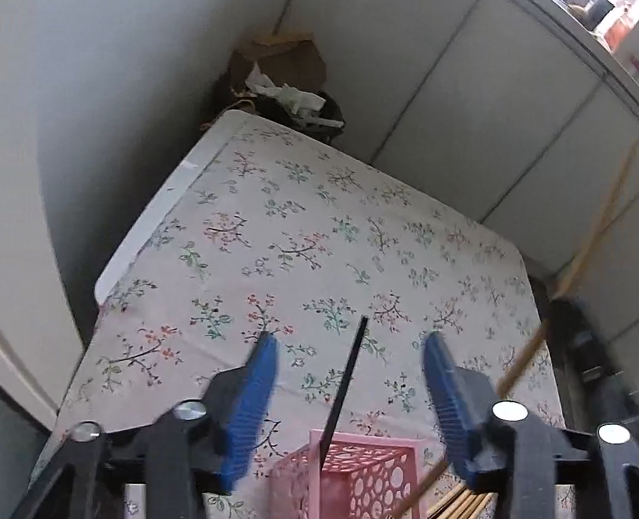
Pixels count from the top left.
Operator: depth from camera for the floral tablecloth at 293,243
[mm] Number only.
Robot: 417
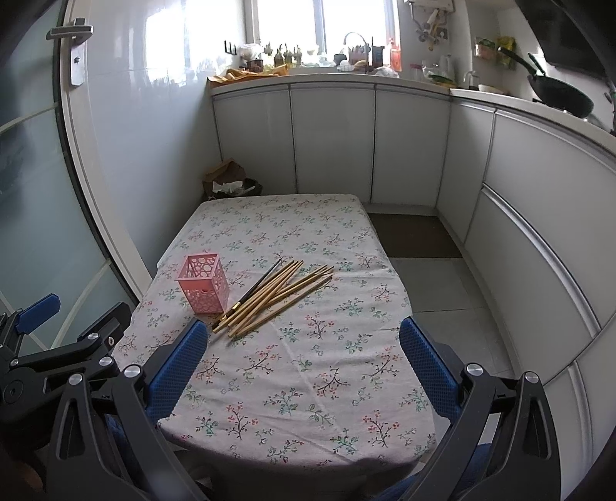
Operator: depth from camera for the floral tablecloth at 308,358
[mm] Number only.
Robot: 364
